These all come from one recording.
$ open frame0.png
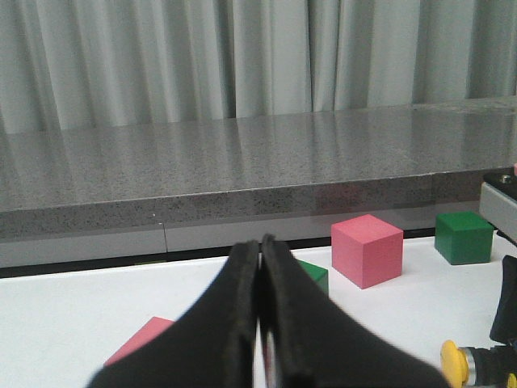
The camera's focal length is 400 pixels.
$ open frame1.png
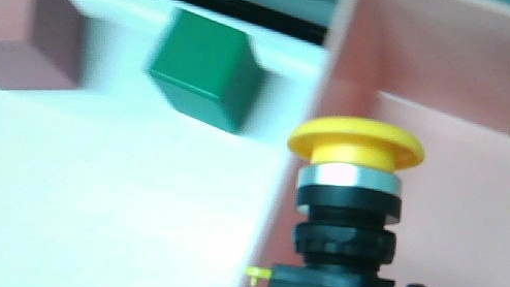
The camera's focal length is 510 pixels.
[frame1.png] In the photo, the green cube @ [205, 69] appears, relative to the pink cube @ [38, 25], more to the right.
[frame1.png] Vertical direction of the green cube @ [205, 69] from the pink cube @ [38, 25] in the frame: down
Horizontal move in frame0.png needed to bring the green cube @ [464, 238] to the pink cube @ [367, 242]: left.
